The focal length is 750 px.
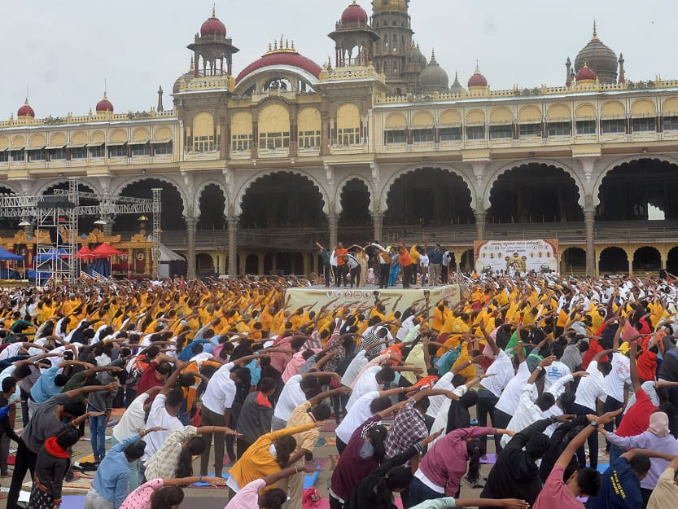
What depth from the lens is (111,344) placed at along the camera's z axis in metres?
11.7

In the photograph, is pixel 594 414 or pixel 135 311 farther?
pixel 135 311

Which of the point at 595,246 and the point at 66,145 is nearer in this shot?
the point at 595,246

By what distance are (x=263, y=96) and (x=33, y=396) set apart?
3527 cm

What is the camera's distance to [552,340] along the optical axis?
435 inches

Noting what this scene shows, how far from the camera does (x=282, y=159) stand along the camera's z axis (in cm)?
4165

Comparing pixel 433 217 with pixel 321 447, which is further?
pixel 433 217

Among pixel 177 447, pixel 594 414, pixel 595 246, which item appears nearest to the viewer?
pixel 177 447

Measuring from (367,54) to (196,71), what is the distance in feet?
35.1

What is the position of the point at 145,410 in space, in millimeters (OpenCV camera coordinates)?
(-1921, 1551, 7826)

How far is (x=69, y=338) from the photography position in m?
14.3

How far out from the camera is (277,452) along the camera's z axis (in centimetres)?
547

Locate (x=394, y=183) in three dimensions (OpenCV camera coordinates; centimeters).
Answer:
(345, -437, 4554)

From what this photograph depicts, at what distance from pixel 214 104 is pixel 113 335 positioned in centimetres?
3219

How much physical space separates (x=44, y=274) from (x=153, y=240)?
626cm

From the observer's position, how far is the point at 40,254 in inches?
1456

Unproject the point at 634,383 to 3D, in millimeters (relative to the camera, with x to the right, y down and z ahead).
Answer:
(4017, 1760, 9872)

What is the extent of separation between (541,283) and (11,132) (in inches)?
1502

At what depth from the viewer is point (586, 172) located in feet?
121

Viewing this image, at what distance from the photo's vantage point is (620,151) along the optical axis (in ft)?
119

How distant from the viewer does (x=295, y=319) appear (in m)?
14.6

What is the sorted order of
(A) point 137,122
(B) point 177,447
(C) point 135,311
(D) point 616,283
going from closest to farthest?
(B) point 177,447
(C) point 135,311
(D) point 616,283
(A) point 137,122

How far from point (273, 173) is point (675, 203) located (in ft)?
78.2
